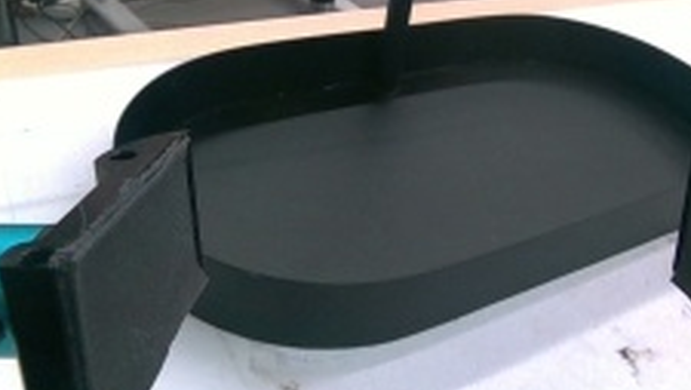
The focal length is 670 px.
Distance, the black oval tray at x=588, y=41 to pixel x=81, y=47?
286 mm
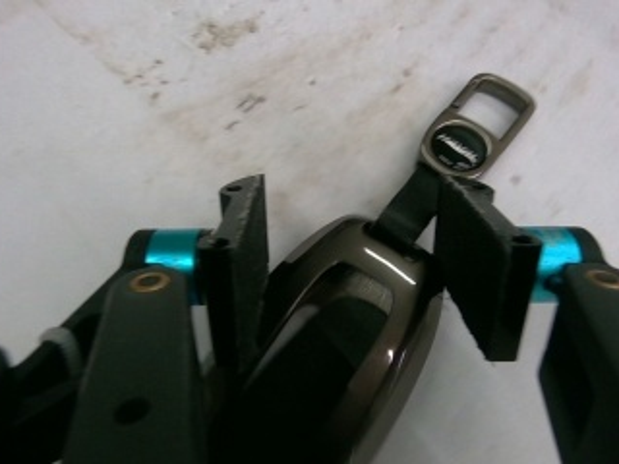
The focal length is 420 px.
Distance, the dark glossy key fob at x=345, y=327 to the metal clasp at x=478, y=120?
83 mm
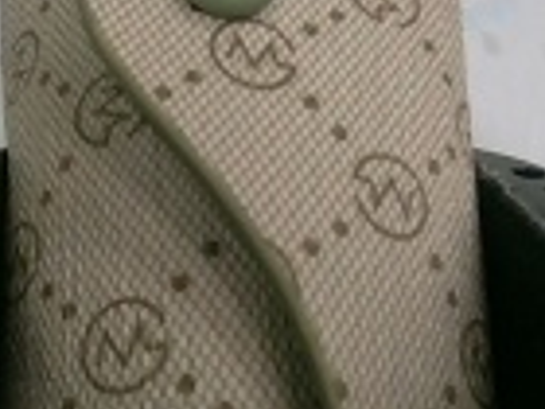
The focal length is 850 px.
Distance, pixel x=511, y=294 to pixel x=36, y=407?
52 mm
